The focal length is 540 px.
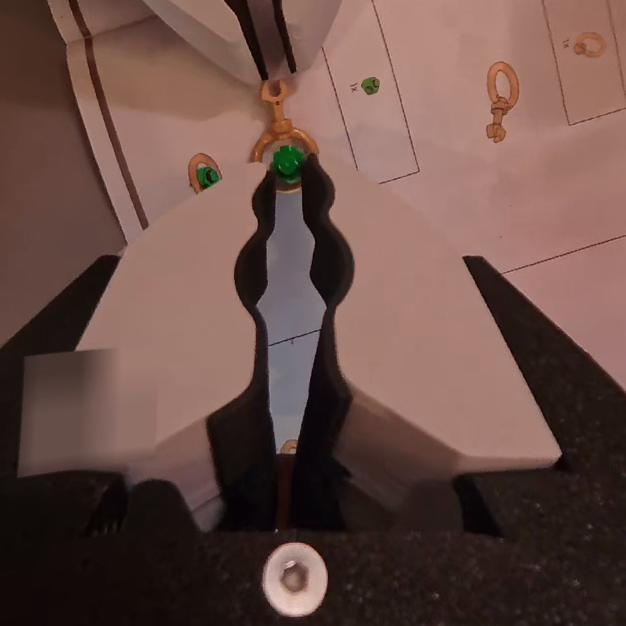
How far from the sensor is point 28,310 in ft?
0.508

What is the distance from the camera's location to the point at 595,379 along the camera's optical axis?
0.254 feet

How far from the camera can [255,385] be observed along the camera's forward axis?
7.5 centimetres

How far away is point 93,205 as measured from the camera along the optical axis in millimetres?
149

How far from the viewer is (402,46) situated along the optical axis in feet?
0.470

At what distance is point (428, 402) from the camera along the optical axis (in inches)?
2.90

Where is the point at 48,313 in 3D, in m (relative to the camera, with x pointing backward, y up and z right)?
(-0.083, 0.001, -0.041)

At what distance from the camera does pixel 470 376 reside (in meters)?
0.077

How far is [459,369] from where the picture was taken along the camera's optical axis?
0.255 ft

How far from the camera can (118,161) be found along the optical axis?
14.7 centimetres
